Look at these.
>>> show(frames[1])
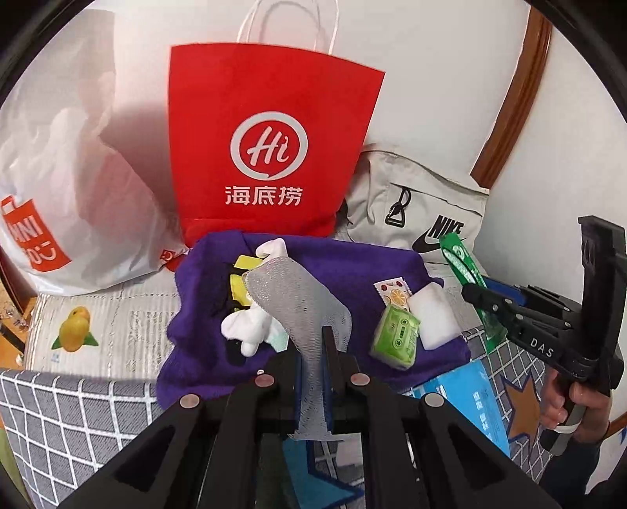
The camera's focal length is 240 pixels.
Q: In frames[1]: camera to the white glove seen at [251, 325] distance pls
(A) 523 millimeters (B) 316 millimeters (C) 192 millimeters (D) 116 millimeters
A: C
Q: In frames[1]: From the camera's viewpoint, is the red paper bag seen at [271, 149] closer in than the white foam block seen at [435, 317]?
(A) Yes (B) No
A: A
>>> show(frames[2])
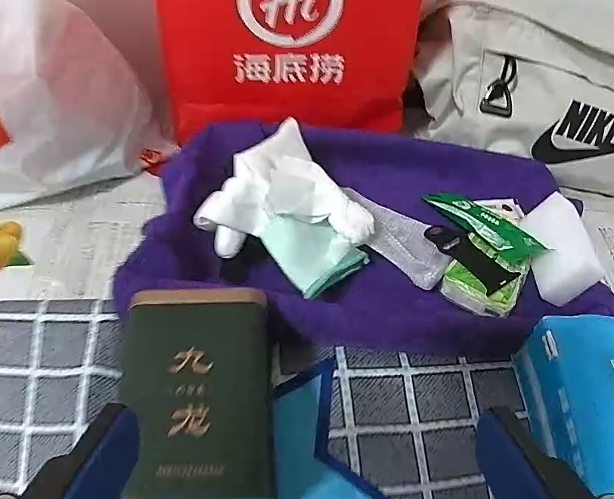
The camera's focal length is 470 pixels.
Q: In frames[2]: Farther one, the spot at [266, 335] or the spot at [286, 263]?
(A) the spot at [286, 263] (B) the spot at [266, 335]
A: A
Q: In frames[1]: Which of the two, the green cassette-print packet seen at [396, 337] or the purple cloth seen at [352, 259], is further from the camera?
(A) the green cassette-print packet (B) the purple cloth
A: B
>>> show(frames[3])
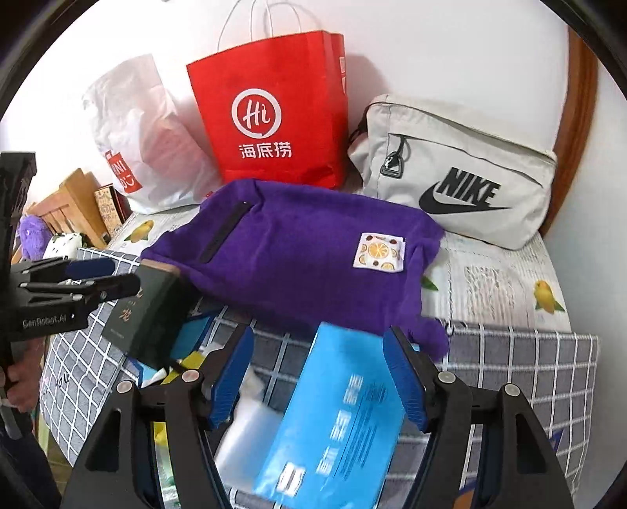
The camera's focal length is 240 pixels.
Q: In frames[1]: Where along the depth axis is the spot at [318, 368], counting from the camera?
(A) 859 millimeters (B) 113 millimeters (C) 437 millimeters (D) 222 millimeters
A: B
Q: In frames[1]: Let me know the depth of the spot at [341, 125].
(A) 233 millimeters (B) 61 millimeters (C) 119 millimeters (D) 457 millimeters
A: A
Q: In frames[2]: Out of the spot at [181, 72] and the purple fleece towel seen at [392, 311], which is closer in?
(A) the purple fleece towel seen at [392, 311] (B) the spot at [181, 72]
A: A
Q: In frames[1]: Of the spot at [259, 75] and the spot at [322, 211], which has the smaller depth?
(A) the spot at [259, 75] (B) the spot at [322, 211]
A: A
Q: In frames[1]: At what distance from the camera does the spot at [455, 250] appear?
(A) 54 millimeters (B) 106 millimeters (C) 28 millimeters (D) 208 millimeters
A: D
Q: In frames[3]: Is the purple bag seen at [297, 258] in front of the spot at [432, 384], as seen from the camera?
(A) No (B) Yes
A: A
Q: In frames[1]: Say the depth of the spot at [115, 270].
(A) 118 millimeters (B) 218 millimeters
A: B
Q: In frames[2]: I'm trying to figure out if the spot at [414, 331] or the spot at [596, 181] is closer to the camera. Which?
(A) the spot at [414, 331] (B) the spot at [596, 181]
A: A
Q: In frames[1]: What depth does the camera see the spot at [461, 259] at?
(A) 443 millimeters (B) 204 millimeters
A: B
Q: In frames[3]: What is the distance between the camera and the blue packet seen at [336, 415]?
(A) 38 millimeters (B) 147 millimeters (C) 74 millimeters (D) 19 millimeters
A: B
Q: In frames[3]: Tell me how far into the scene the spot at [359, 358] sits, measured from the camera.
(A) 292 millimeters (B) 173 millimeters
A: B
